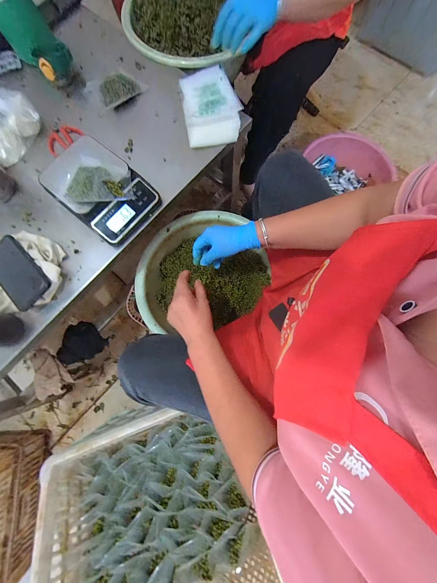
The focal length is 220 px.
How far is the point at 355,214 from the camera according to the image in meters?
0.351

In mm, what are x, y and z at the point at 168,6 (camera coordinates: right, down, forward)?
(-119, -678, 533)

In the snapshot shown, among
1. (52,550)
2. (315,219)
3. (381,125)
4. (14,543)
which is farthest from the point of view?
(381,125)

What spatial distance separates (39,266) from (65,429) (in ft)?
2.296

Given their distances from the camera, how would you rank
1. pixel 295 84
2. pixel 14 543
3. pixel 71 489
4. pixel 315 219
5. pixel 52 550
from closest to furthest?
1. pixel 315 219
2. pixel 52 550
3. pixel 71 489
4. pixel 14 543
5. pixel 295 84

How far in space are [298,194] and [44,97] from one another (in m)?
0.695

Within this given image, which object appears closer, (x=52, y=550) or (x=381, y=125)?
(x=52, y=550)

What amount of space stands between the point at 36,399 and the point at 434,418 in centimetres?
87.8

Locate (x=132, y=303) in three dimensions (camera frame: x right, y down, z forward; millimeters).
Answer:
(-222, 30, 580)

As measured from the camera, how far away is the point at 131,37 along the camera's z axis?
0.568m

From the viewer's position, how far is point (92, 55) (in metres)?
0.612

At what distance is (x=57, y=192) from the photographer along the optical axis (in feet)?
1.473

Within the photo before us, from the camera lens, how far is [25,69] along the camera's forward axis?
589mm

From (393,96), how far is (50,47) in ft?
4.832

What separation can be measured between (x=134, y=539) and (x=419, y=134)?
183.7 cm

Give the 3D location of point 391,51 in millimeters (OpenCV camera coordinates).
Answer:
(950, -1318, 1231)

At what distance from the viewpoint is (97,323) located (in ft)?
2.931

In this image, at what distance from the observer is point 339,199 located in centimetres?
37.1

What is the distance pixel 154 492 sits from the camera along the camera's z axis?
480mm

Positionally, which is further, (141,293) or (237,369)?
(141,293)

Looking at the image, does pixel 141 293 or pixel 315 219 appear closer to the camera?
pixel 315 219

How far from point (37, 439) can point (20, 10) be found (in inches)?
46.58

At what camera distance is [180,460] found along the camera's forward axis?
0.516 meters
